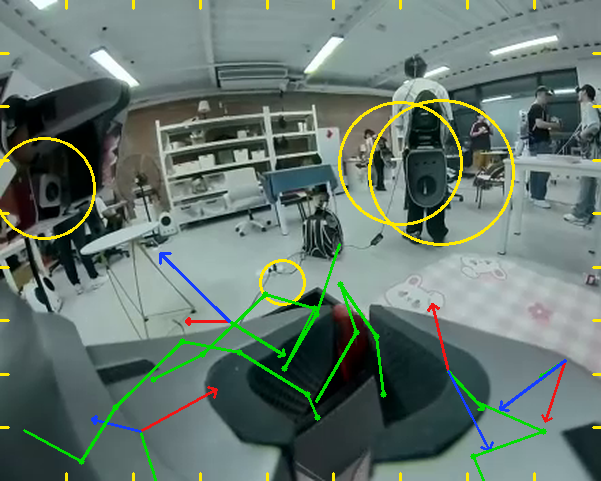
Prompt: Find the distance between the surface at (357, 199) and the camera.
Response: 3.9m

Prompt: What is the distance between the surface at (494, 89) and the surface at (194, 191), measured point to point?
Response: 7.1m

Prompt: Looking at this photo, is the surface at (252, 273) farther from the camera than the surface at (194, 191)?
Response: No

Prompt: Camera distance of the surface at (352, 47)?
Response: 2.6m

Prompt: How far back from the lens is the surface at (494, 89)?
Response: 2.6m

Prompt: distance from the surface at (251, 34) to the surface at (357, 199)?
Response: 3.4m

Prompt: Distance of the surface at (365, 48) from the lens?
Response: 2.7m

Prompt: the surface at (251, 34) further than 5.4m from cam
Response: No

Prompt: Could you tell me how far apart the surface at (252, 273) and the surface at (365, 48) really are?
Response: 4.2m

